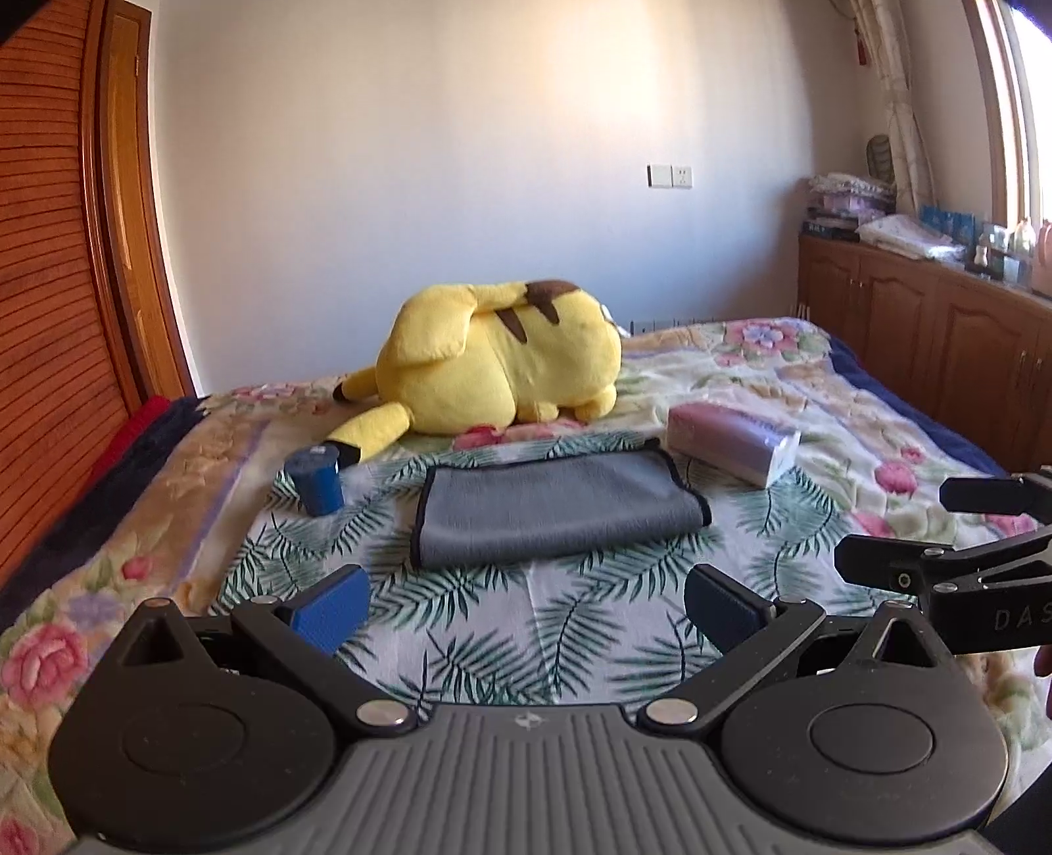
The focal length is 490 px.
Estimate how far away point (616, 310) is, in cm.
175.2
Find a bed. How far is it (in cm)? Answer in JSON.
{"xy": [540, 631], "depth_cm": 37.8}
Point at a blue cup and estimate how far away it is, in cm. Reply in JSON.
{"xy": [315, 479], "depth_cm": 51.6}
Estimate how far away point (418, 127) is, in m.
1.355
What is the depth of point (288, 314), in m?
1.606
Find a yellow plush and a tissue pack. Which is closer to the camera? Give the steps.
Yellow plush: at (499, 367), depth ≈ 72.6 cm
Tissue pack: at (730, 444), depth ≈ 54.8 cm
Compare the depths: 54.8 < 72.6
Closer: tissue pack
